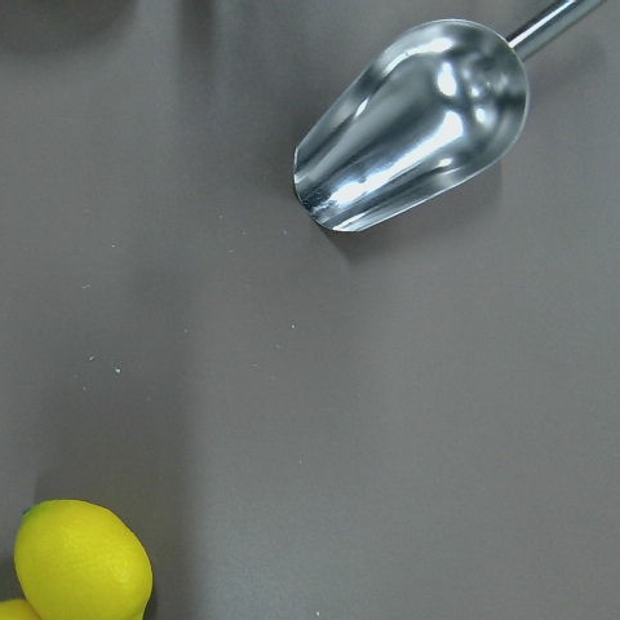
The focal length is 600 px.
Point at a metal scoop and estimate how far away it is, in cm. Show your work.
Pixel: (434, 113)
Opposite edges: (398, 40), (500, 157)
Size in pixels = sqrt((500 - 398)**2 + (157 - 40)**2) = 155 px
Physical size ~ 9.5 cm
Distance = focal length * physical size / size in pixels = 600 * 9.5 / 155 = 36.8 cm
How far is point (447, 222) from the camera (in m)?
0.390
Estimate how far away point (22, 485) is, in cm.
38.8
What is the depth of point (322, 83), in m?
0.402
